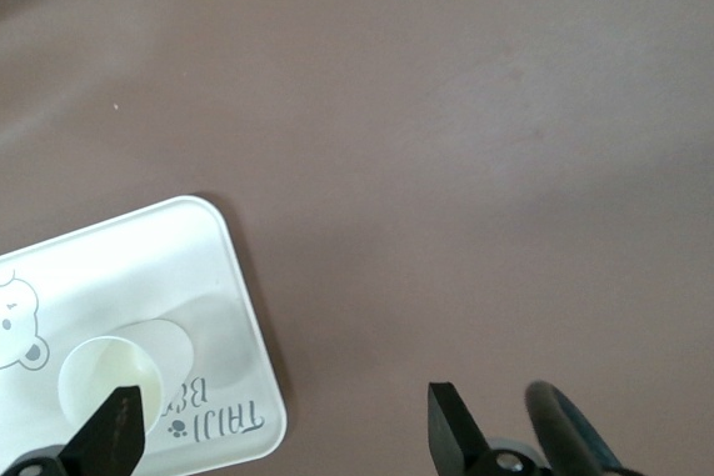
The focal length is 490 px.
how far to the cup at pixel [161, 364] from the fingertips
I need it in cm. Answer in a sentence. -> The separation between the fingertips and the cup at pixel [161, 364] measures 20.0 cm.
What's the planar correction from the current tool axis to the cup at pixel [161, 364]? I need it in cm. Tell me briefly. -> Shift 9.5 cm to the left and 6.3 cm down.
